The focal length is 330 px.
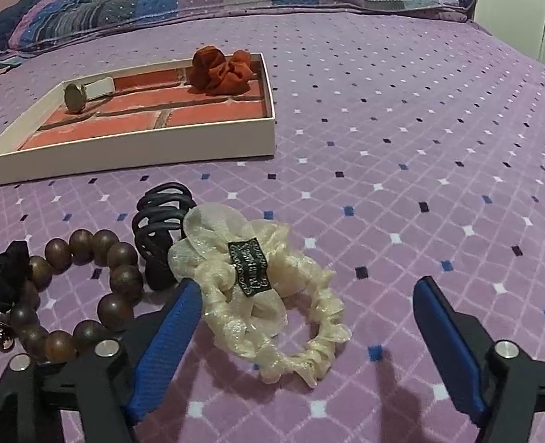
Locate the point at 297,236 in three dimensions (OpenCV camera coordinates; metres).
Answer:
(0.015, 0.009, 0.204)

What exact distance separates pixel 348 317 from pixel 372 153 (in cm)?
16.6

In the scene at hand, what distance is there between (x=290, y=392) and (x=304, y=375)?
0.01m

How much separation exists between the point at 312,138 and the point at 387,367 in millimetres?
222

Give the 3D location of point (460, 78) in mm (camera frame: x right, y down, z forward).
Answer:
(300, -227, 436)

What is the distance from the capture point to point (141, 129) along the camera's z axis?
338 millimetres

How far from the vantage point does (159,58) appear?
562 millimetres

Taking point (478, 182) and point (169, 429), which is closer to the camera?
point (169, 429)

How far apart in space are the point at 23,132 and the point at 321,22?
78.9 centimetres

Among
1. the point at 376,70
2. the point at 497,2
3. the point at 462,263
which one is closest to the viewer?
the point at 462,263

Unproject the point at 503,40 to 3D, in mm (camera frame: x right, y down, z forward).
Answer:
(956, -748, 983)

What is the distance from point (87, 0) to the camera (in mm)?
1159

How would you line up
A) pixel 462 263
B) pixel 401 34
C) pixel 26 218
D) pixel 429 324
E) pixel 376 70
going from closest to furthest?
pixel 429 324
pixel 462 263
pixel 26 218
pixel 376 70
pixel 401 34

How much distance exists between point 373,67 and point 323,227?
0.38m

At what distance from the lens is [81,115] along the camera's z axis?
15.29 inches

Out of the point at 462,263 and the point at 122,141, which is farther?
the point at 122,141

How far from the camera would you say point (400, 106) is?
352 millimetres

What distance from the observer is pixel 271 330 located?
15.2 centimetres

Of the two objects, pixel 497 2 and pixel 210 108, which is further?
pixel 497 2

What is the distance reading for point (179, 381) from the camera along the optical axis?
0.14 metres

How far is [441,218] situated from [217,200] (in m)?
0.16

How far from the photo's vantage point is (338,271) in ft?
0.59

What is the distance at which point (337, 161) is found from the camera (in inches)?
10.59
